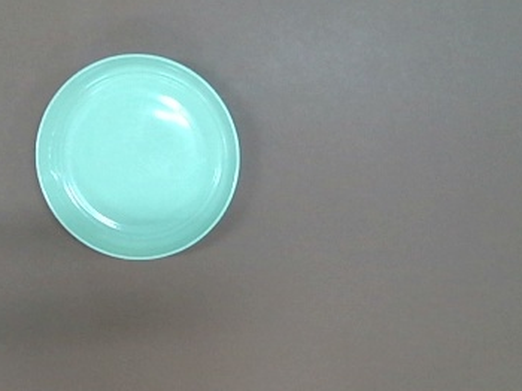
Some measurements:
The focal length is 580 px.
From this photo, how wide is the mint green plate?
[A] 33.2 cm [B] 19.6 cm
B
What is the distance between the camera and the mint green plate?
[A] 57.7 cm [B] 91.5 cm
A
